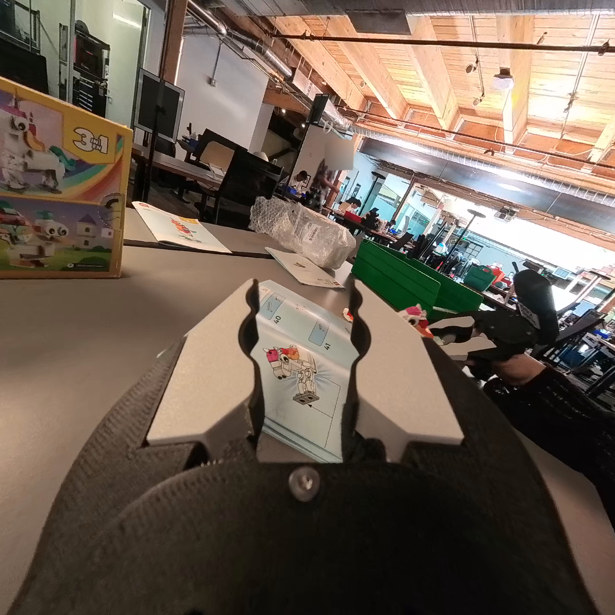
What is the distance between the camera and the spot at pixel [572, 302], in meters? 4.533 m
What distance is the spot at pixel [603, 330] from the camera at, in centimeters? 432.7 cm
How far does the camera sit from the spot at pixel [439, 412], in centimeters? 6.8 cm
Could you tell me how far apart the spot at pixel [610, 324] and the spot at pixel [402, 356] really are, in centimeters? 672.2 cm
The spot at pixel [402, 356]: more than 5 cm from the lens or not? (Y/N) Y
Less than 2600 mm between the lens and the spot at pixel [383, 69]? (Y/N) N
